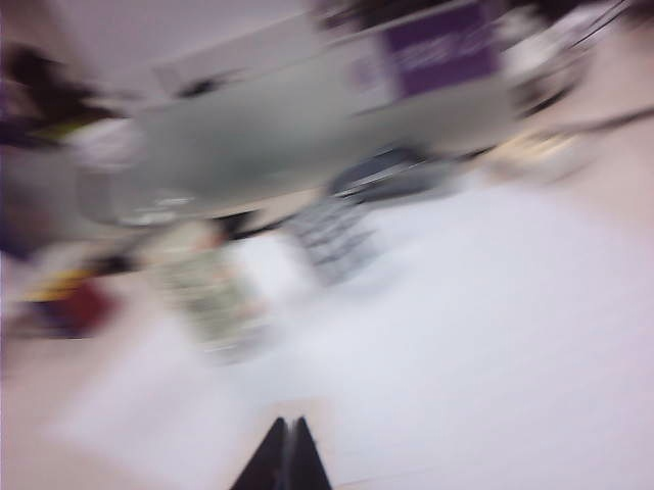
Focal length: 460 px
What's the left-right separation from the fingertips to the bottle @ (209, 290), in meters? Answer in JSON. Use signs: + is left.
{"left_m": 0.089}
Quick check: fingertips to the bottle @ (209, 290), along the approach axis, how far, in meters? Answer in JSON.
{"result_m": 0.219}
